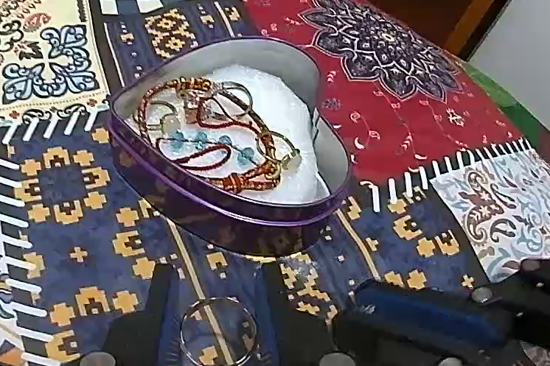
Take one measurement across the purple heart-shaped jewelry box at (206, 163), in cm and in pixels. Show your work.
Actual span ≈ 8.5 cm
Edge pixels: (134, 188), (326, 122)
Span in the image = √((326 - 134)² + (188 - 122)²) = 203 px
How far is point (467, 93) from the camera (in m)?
0.273
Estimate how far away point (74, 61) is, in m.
0.232
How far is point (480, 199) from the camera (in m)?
0.201
